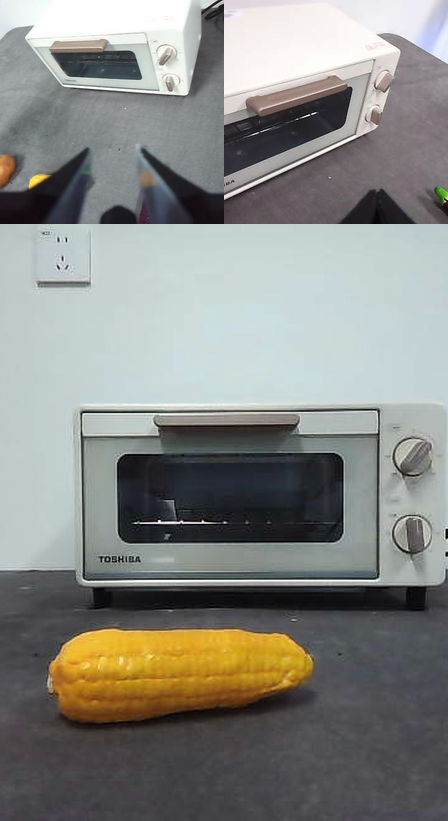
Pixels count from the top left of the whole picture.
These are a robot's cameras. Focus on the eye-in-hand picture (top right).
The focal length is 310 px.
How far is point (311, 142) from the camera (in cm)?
51.4
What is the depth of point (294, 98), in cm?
37.9
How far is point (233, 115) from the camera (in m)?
0.364
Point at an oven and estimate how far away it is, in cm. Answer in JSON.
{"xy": [275, 96], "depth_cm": 37.5}
